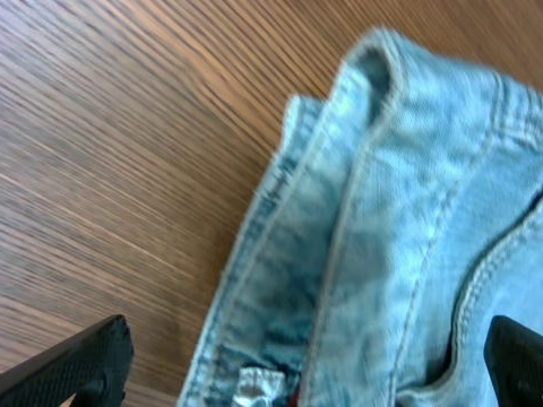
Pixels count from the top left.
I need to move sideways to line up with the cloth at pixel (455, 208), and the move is 70 millimetres right.
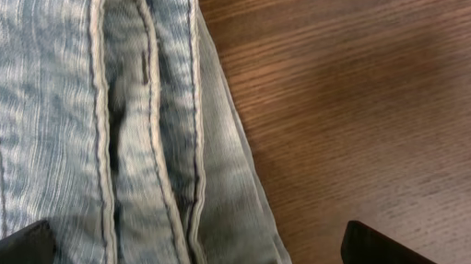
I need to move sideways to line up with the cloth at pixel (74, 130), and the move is 45 millimetres left.
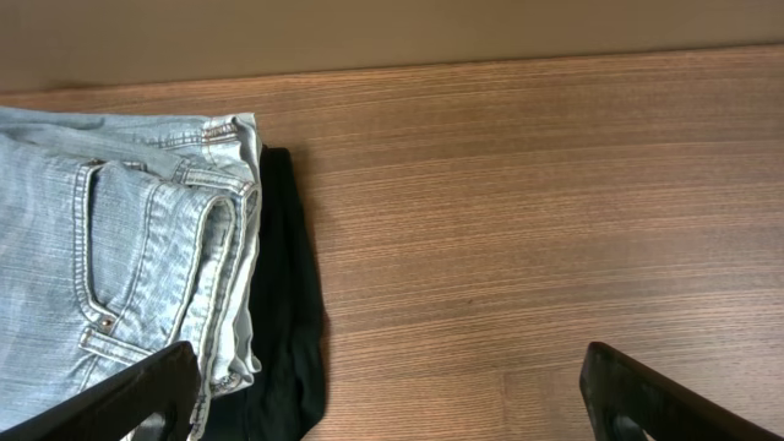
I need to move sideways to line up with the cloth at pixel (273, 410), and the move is 83 millimetres left.
